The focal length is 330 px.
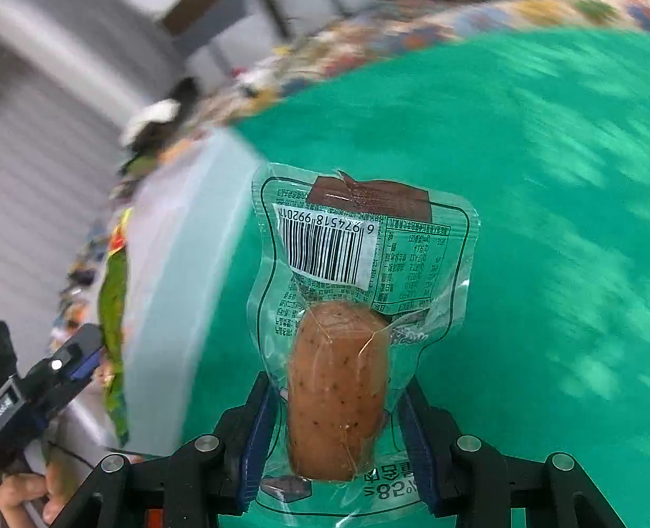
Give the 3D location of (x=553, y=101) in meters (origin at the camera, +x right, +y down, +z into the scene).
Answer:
(0.242, -0.184, 0.257)

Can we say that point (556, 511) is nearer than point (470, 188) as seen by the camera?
Yes

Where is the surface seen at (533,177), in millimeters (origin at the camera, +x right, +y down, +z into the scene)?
(180, -80, 237)

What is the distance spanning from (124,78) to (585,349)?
2.160 metres

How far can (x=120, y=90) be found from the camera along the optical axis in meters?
1.417

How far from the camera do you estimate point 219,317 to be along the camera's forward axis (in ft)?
1.279

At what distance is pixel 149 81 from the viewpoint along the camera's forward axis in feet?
4.820

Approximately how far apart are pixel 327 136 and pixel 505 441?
42.8 cm

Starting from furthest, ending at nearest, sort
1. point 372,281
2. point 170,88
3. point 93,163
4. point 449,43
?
point 93,163 → point 170,88 → point 449,43 → point 372,281

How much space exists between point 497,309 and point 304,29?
4.288 ft

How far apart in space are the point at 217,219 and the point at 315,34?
1036 millimetres

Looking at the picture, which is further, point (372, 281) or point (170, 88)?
point (170, 88)

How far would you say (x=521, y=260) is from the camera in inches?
8.40

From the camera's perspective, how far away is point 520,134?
265mm

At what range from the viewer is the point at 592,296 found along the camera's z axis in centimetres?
16.8

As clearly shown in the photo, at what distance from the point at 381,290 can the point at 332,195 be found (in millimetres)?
37

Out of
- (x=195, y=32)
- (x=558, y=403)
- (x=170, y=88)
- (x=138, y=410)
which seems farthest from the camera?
(x=170, y=88)

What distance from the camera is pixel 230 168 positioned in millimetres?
482

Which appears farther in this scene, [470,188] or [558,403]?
[470,188]

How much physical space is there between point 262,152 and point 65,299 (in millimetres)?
1261

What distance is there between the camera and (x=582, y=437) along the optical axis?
0.432 feet

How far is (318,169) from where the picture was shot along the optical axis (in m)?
0.419

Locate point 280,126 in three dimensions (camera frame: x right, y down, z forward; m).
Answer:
(-0.082, -0.256, 0.564)
